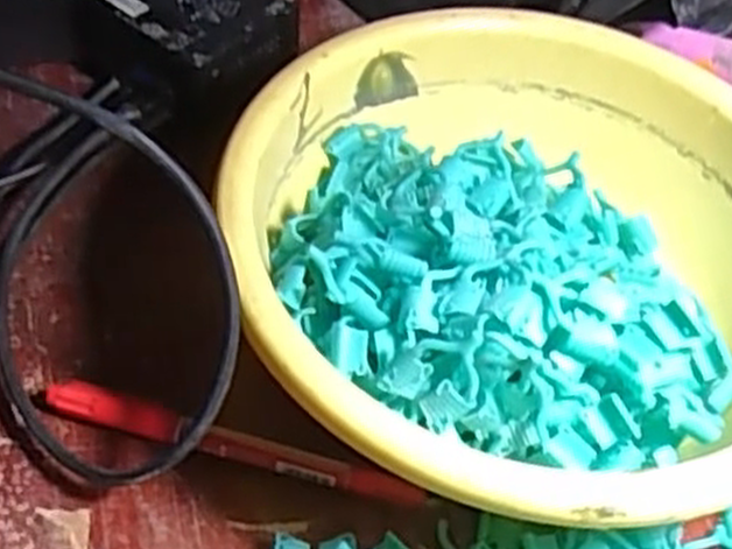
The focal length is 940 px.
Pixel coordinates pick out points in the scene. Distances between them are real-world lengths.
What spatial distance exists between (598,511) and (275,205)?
0.564 ft

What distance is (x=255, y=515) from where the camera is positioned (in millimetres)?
336

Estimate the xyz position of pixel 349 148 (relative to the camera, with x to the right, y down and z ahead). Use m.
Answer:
(-0.008, -0.054, 0.398)

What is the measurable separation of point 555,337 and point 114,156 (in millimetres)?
226

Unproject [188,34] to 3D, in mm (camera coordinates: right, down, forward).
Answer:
(-84, -113, 430)

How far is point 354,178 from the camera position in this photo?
39.7 centimetres

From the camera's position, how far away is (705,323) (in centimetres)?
37.8

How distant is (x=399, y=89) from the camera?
41.5 centimetres

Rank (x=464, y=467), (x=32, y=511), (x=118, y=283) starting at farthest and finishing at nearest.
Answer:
(x=118, y=283) > (x=32, y=511) > (x=464, y=467)

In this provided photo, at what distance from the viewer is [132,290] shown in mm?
390

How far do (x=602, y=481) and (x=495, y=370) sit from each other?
0.045 m

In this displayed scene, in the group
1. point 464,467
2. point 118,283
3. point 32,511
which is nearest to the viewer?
point 464,467

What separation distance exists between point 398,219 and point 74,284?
14.5 centimetres

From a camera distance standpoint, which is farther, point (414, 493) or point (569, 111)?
point (569, 111)

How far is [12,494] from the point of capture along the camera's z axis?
1.084ft

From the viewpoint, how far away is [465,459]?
0.276 meters

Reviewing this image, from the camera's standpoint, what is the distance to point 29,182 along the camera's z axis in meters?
0.413

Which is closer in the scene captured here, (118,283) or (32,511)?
(32,511)

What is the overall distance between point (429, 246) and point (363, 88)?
0.314ft

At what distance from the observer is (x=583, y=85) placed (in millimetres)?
418

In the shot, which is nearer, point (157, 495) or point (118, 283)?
point (157, 495)

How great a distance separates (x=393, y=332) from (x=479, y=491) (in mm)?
63

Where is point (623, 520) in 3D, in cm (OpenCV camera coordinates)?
(7.3, 6.9, 27.2)
